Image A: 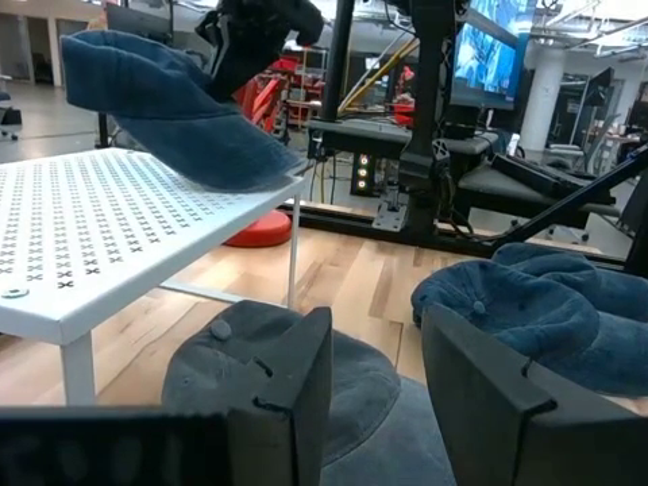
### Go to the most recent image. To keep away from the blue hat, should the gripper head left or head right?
left

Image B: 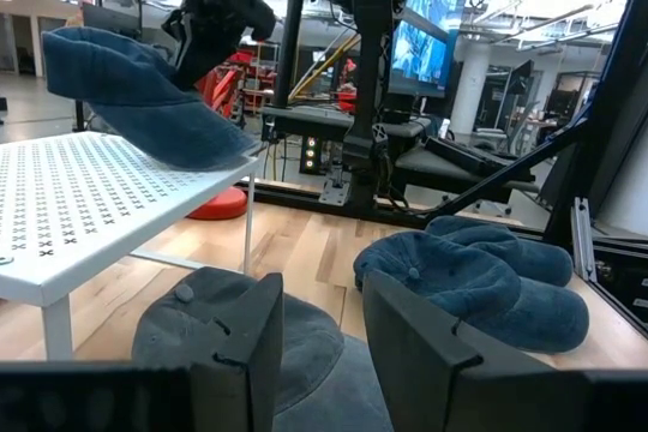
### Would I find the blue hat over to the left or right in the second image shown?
right

